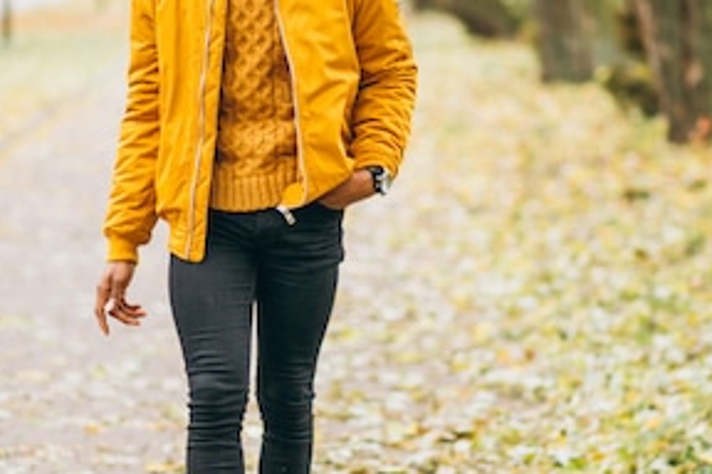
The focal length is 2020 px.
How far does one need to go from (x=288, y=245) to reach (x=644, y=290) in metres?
6.31

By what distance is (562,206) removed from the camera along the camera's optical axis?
1564cm

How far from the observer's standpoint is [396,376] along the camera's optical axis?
33.0 ft

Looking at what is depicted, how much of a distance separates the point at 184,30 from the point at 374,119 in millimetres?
557

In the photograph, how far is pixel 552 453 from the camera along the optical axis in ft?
26.8

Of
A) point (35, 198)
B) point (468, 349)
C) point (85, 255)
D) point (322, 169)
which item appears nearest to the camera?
point (322, 169)

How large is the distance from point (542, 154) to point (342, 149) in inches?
555

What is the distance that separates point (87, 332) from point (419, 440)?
3.17 metres

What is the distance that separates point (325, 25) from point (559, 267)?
7665 mm

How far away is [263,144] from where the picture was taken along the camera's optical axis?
205 inches

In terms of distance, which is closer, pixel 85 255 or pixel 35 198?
pixel 85 255

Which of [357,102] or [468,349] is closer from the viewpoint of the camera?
[357,102]

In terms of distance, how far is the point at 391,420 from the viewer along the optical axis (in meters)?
9.04

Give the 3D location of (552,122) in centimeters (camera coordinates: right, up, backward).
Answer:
(210, 123, -2171)

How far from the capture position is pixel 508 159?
62.9 ft

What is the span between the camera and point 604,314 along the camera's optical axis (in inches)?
429

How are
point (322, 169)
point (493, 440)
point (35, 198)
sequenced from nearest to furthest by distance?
1. point (322, 169)
2. point (493, 440)
3. point (35, 198)

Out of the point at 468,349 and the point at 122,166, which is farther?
the point at 468,349

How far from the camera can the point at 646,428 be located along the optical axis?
827 centimetres

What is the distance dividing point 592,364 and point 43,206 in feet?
25.7

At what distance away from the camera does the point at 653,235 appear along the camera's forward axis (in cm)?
1325

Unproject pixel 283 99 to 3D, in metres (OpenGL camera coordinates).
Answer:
(-0.19, 0.36, -5.23)

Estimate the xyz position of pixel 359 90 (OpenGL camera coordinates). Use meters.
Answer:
(0.01, 0.39, -5.42)
